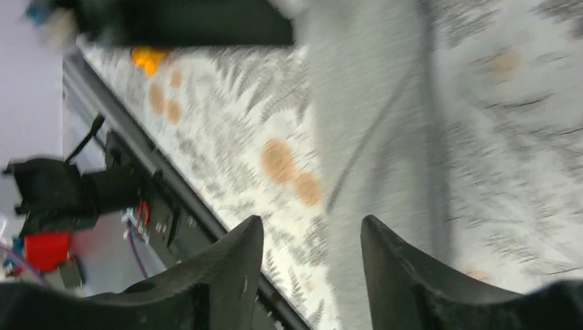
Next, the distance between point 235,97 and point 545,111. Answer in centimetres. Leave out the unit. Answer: 25.4
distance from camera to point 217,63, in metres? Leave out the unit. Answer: 0.355
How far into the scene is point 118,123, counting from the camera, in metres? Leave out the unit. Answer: 0.539
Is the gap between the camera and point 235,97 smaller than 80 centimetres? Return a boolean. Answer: true
